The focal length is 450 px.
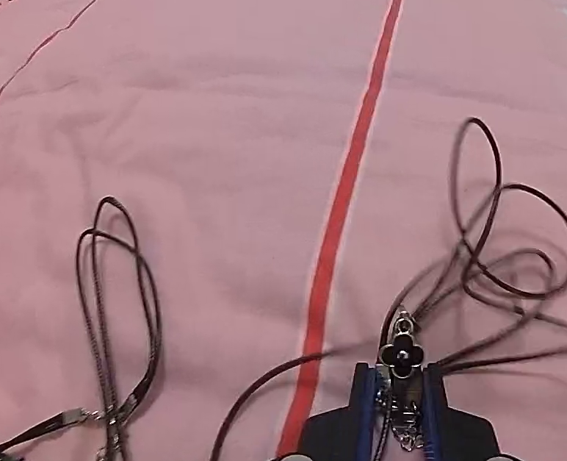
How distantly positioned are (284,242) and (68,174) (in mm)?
112

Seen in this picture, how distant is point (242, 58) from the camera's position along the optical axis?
223 millimetres

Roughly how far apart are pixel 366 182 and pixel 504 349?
7.5 cm

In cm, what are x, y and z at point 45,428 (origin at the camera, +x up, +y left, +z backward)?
(-5.7, 7.8, -11.8)

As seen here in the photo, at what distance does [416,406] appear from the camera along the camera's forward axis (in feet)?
0.34

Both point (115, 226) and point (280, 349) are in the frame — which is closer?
point (280, 349)

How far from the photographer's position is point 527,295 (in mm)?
120

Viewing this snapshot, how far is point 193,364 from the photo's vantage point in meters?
0.13

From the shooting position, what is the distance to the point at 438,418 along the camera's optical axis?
0.283 ft

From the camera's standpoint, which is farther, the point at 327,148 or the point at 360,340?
the point at 327,148

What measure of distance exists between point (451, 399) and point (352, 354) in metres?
0.03

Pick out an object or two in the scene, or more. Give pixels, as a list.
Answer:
- dark cord necklace [510,245]

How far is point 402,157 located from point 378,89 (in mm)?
46

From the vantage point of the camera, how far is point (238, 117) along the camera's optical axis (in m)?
0.19

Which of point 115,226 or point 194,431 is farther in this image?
point 115,226

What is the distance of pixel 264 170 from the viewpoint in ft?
0.55

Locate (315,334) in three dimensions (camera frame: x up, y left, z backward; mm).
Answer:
(-29, -9, -125)

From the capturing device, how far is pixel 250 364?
123 millimetres
